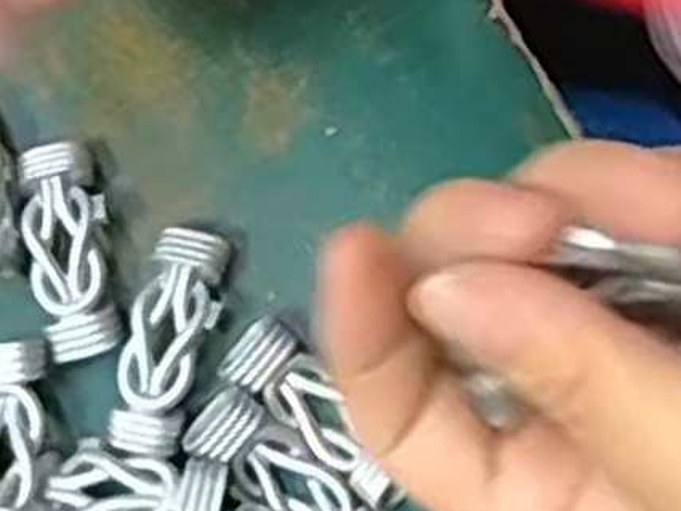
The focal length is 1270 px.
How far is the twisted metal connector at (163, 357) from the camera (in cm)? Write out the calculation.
Edges: (206, 228), (128, 455)
Physical span: about 5.0 cm
Span in the image = sqrt((206 - 128)^2 + (455 - 228)^2) = 240 px
Depth = focal length * physical span / span in the image = 1270 * 5.0 / 240 = 26.5 cm
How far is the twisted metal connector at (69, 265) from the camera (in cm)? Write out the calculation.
Edges: (49, 142), (90, 358)
Physical span: about 4.7 cm
Span in the image = sqrt((90 - 49)^2 + (358 - 142)^2) = 220 px
Depth = focal length * physical span / span in the image = 1270 * 4.7 / 220 = 27.1 cm
